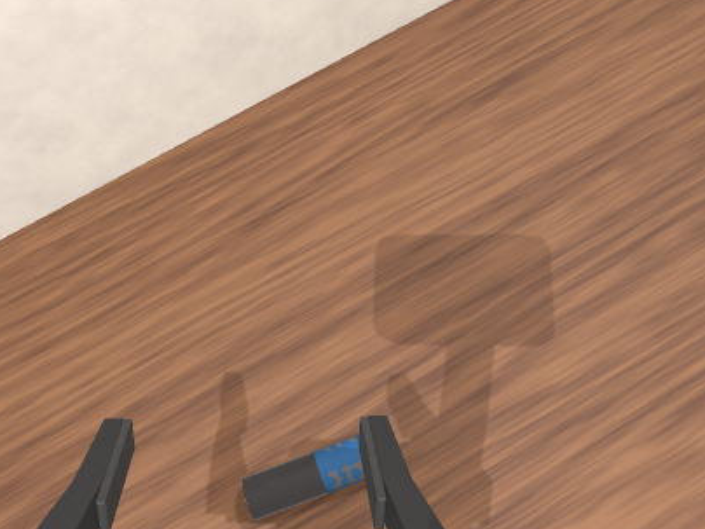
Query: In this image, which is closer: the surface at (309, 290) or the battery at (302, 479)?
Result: I'd say the battery at (302, 479).
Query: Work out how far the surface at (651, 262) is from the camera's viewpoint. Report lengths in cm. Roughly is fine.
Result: Roughly 32 centimeters.
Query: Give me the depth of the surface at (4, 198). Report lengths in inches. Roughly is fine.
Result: Depth: 28 inches.
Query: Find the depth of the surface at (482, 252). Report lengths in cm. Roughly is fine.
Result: Around 33 centimeters.
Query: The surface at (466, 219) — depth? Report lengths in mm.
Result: Close to 335 millimeters.
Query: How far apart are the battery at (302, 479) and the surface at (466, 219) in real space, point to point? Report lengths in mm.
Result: I'd say 155 millimeters.
